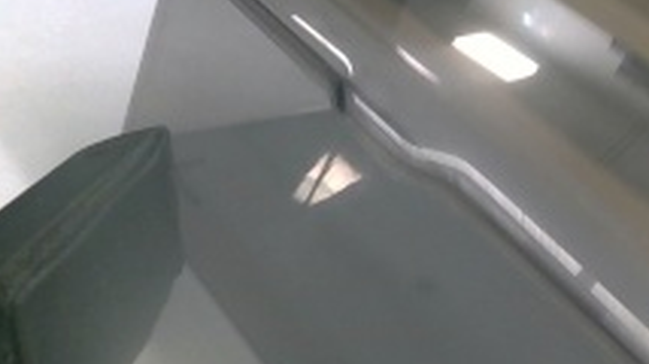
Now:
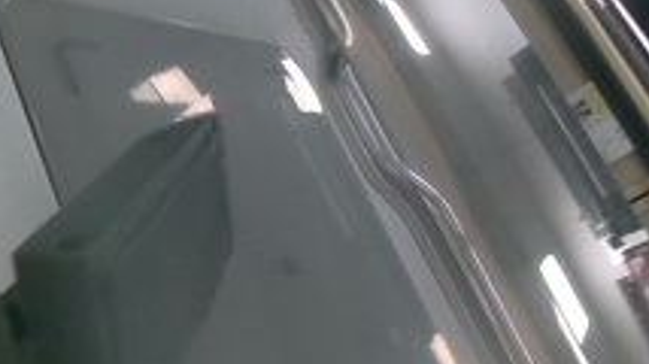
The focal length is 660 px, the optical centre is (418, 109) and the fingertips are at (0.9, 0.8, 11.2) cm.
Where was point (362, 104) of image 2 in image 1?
[371, 117]
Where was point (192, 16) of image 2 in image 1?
[265, 108]
